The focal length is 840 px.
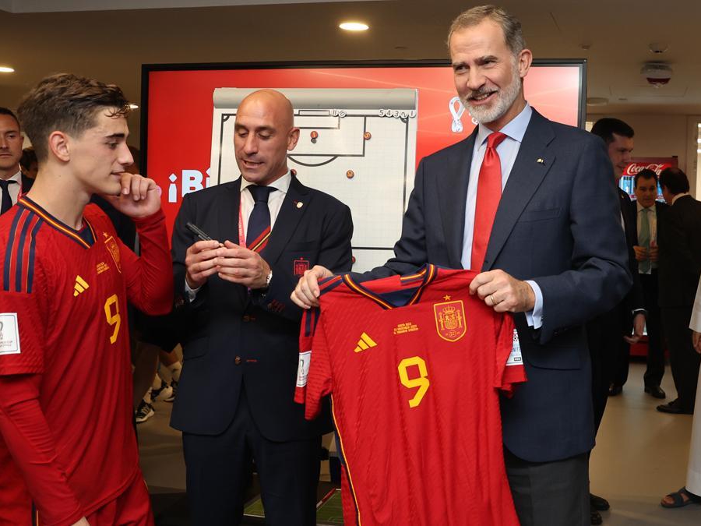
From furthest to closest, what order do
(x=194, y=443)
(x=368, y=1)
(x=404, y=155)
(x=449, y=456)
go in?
(x=368, y=1) > (x=404, y=155) > (x=194, y=443) > (x=449, y=456)

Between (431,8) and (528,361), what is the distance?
4.13m

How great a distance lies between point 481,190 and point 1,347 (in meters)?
1.19

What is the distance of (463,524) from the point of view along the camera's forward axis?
6.68 feet

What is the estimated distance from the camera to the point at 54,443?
6.31ft

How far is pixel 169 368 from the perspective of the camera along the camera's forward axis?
22.1 feet

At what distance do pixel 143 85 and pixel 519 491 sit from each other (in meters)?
2.78

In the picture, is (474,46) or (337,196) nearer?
(474,46)

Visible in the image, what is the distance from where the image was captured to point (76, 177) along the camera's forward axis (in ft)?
6.61

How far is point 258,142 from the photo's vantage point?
255 centimetres

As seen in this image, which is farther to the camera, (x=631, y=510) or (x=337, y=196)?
(x=631, y=510)

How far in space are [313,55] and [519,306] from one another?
6.02 m

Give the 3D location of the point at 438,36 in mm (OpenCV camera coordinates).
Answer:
(690, -1770, 6575)

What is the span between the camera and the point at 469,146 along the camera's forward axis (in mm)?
2222

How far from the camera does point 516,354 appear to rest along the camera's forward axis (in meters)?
2.01

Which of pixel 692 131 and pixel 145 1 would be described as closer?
pixel 145 1

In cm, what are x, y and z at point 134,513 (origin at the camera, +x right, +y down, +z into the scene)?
(-54, 63, 210)

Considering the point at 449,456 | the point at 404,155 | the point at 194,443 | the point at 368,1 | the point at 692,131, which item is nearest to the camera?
the point at 449,456

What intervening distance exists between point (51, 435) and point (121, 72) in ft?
24.3

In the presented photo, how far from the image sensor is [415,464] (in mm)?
2053

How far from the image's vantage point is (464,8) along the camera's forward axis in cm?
567

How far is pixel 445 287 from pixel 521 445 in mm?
425

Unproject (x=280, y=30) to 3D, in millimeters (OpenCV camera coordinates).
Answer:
(-539, -1796, 6498)
